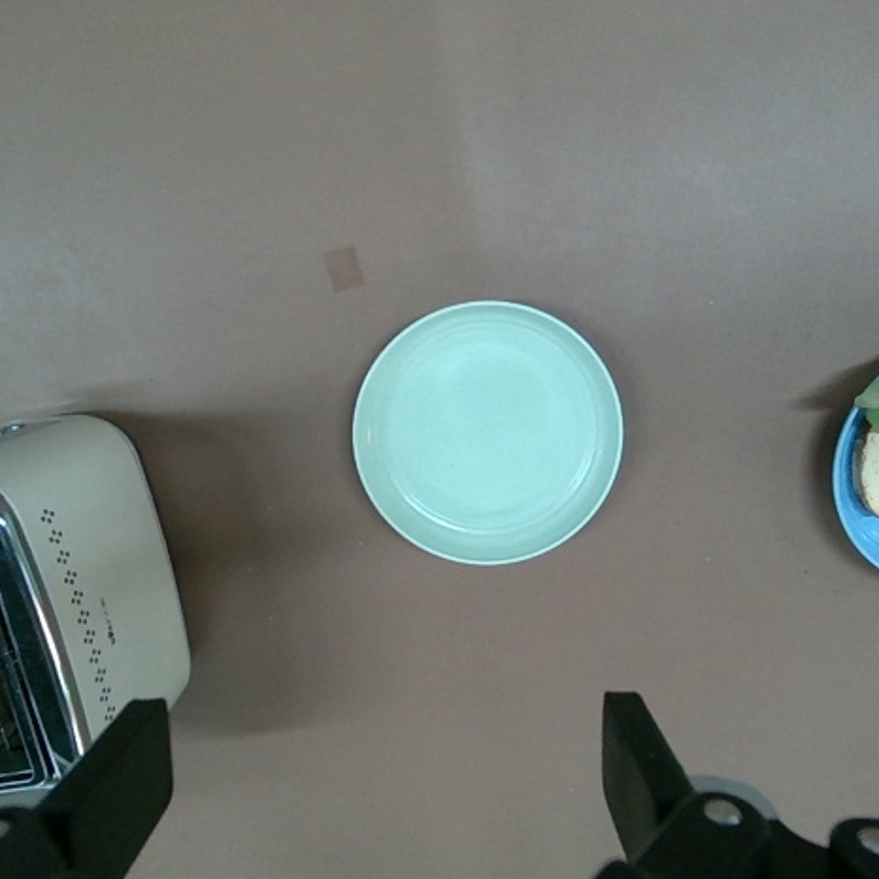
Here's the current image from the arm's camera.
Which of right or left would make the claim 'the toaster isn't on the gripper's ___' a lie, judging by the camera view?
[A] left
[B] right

[A]

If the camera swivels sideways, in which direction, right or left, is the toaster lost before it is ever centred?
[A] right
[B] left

[A]

